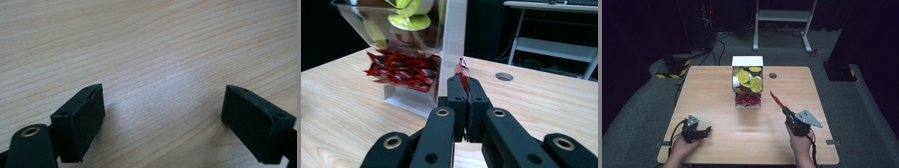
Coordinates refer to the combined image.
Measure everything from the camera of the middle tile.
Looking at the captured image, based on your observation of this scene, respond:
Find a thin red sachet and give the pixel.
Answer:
(461, 71)

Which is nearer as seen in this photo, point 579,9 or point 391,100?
point 391,100

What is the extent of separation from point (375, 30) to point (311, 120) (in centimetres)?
23.0

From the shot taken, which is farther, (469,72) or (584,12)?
(584,12)

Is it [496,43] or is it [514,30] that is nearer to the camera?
[496,43]

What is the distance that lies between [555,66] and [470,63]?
182.7 cm

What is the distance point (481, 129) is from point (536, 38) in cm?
193.8

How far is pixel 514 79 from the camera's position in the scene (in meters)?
0.42

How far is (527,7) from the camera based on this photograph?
1.31 m

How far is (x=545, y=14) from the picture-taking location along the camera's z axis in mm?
1537

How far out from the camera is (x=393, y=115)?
0.31 m

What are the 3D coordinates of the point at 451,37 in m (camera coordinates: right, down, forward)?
(0.003, -0.079, 0.258)

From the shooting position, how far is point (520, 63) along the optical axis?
1919 millimetres

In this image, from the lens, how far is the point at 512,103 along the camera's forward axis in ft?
1.11

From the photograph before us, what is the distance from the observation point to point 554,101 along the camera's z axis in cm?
34.6

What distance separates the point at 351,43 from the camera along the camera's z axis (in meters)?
1.02

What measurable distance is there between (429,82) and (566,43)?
185.4 centimetres

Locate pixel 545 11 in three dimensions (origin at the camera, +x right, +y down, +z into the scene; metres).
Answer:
(0.975, -0.736, 1.535)
